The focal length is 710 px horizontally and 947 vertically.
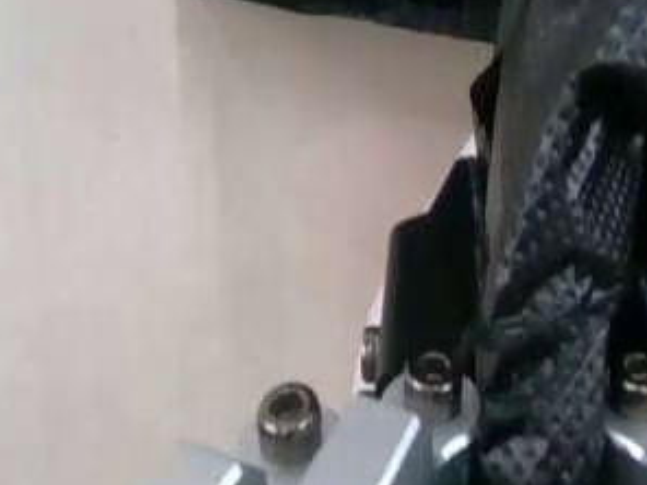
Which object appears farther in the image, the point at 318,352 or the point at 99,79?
the point at 318,352

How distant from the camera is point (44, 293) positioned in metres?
0.407

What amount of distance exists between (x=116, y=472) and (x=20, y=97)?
0.606ft

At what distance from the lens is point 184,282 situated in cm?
40.9

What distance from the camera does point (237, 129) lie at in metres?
0.375

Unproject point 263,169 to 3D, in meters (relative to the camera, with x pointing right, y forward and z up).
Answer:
(-0.030, 0.384, 0.029)

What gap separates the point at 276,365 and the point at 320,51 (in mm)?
149

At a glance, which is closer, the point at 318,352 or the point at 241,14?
the point at 241,14

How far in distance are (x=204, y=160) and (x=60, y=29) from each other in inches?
3.20

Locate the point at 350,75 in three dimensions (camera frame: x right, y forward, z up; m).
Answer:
(0.015, 0.366, 0.065)

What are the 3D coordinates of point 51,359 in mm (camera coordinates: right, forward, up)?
(-149, 423, -49)

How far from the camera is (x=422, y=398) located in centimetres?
9.8

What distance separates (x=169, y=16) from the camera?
352 millimetres

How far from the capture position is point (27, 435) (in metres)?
0.443

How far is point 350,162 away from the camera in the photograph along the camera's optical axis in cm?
38.5

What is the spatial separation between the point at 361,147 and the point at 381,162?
0.042 feet

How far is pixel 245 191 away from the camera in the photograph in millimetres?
389

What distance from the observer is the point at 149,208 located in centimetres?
39.1

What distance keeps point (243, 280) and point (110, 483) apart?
13.7cm

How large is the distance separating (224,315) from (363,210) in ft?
0.304
